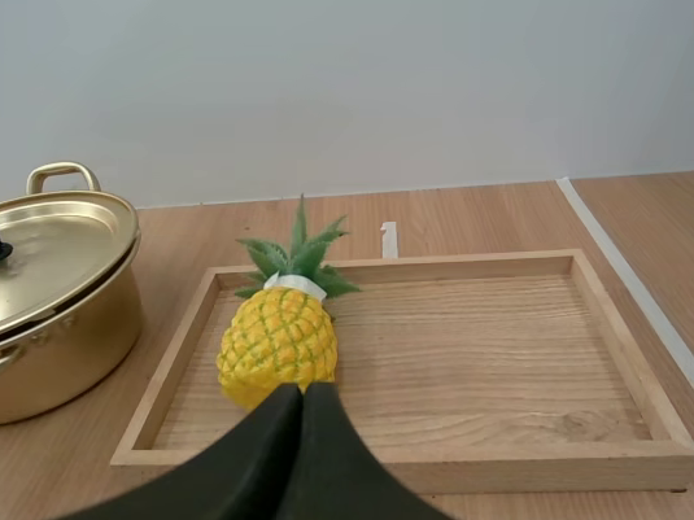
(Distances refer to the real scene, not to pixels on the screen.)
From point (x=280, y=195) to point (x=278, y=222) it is 0.049 metres.
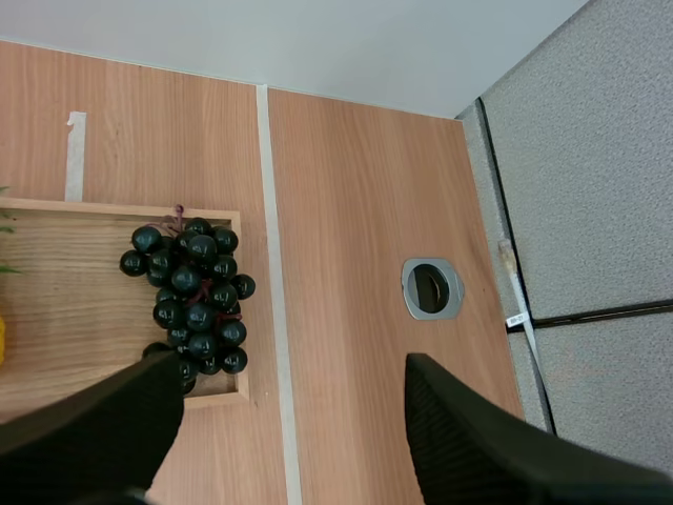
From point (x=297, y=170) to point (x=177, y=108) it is 0.128 metres.
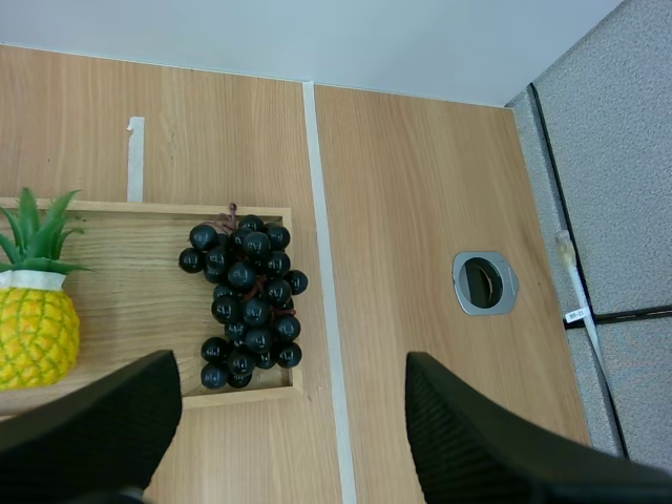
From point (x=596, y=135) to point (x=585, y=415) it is 0.296 metres.
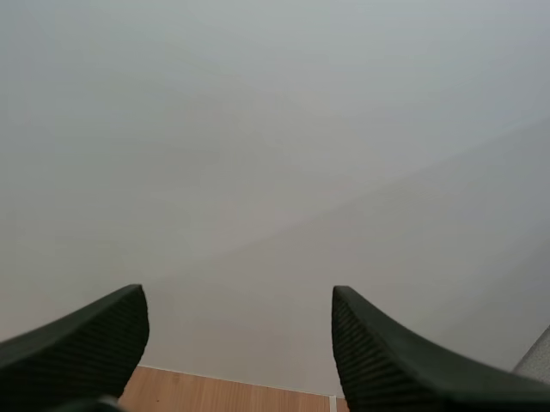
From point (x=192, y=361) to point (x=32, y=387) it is 0.559 metres.
